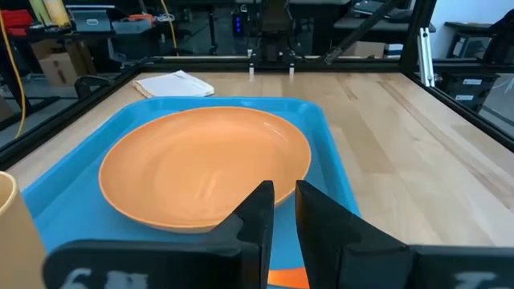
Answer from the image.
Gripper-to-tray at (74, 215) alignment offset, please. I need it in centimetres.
21.3 to the left, then 11.1 down
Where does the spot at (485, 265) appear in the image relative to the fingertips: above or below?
Below.
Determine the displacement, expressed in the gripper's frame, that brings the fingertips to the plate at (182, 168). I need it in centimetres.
11.3 to the left, then 9.0 down, then 21.9 forward
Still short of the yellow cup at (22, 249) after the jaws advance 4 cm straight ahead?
No.
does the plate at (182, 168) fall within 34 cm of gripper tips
Yes.
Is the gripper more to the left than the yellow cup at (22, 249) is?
No.
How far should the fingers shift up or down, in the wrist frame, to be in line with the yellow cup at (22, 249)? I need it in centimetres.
5.7 down
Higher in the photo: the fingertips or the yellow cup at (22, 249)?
The fingertips.
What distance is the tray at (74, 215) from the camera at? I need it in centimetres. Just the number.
28.1
